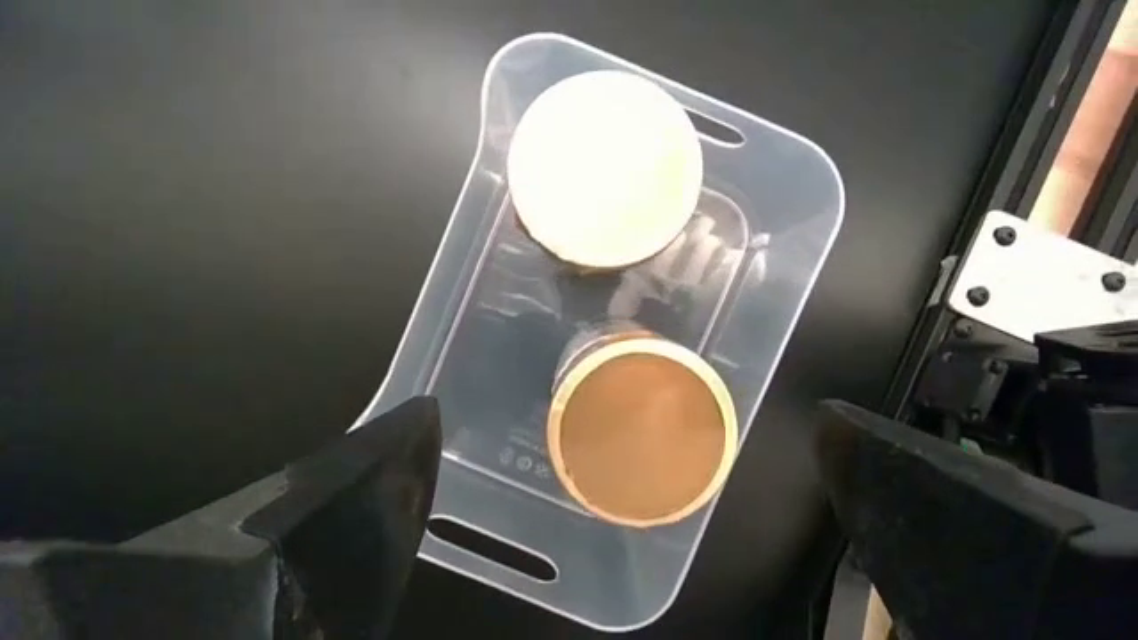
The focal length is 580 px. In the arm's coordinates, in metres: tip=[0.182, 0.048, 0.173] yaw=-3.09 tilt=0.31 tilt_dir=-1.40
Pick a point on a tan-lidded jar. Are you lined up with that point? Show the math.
Tan-lidded jar: pixel (642, 431)
Spot straight below the gripper: (617, 379)
Offset right in the image ≈ 0.007 m
Offset up in the image ≈ -0.015 m
Image right, in the arm's axes = (cos(yaw), sin(yaw)) = (cos(-3.09), sin(-3.09)) = (-0.999, -0.052)
Image up, in the arm's axes = (-sin(yaw), cos(yaw)) = (0.052, -0.999)
Move = offset right × image right + offset up × image up = 0.007 × (-0.999, -0.052) + (-0.015) × (0.052, -0.999) = (-0.008, 0.015) m
Goal = tip + move = (0.182, 0.048) + (-0.008, 0.015) = (0.174, 0.063) m
Distance to move = √((-0.008)² + 0.015²) = 0.017 m
Lined up (within 0.02 m)? 0.017 < 0.02, so yes
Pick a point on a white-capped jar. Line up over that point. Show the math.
White-capped jar: pixel (601, 168)
Spot straight below the gripper: (617, 379)
Offset right in the image ≈ -0.005 m
Offset up in the image ≈ 0.060 m
Image right, in the arm's axes = (cos(yaw), sin(yaw)) = (cos(-3.09), sin(-3.09)) = (-0.999, -0.052)
Image up, in the arm's axes = (-sin(yaw), cos(yaw)) = (0.052, -0.999)
Move = offset right × image right + offset up × image up = -0.005 × (-0.999, -0.052) + 0.060 × (0.052, -0.999) = (0.008, -0.060) m
Goal = tip + move = (0.182, 0.048) + (0.008, -0.060) = (0.190, -0.012) m
Distance to move = √(0.008² + (-0.060)²) = 0.061 m
Lined up already (within 0.02 m)? 0.061 ≥ 0.02, so no
